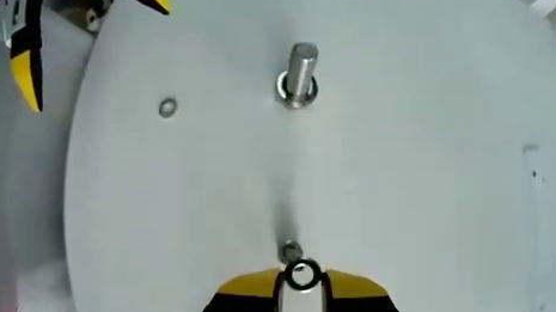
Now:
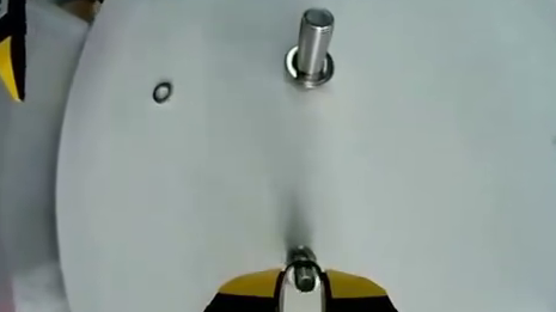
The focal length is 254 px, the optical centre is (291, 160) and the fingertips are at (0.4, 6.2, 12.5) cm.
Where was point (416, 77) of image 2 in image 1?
[394, 94]
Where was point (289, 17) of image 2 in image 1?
[280, 41]
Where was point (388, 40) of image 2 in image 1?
[368, 61]
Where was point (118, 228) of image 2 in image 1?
[125, 231]
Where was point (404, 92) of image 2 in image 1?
[382, 109]
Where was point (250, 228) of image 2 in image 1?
[246, 233]
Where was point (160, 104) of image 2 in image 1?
[165, 118]
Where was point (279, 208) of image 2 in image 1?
[272, 215]
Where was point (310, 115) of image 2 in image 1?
[298, 131]
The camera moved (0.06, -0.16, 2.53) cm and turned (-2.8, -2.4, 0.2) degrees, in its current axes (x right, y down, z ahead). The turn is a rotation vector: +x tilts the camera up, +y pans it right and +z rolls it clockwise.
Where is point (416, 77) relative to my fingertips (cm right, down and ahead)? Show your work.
Same point in image 1: (394, 94)
Lens distortion: too large to triangulate
Depth ≈ 19.7 cm
Right of the camera ≈ 11.1 cm
Down from the camera ≈ -7.4 cm
From the fingertips = (right, down, depth) − fingertips = (11.1, -7.4, 19.7) − (0.4, 6.2, 12.5) = (10.7, -13.6, 7.2) cm
Between the fingers? no
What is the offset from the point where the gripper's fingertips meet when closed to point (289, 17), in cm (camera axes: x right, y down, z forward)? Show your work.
Same point in image 1: (280, 41)
Lens distortion: too large to triangulate
Depth ≈ 20.5 cm
Right of the camera ≈ -0.1 cm
Down from the camera ≈ -13.1 cm
From the fingertips = (right, down, depth) − fingertips = (-0.1, -13.1, 20.5) − (0.4, 6.2, 12.5) = (-0.5, -19.3, 8.0) cm
Between the fingers? no
